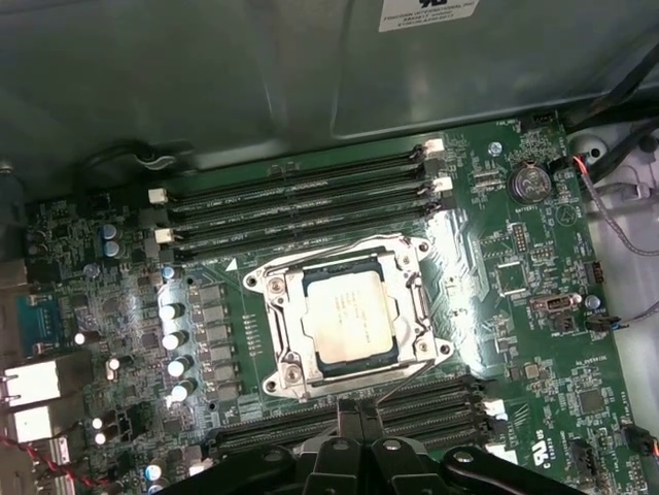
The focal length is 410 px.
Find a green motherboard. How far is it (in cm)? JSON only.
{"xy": [136, 263], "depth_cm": 21.5}
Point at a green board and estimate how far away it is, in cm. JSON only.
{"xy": [505, 253], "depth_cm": 22.5}
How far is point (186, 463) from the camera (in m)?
0.200
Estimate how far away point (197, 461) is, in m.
0.194
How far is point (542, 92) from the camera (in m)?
0.209
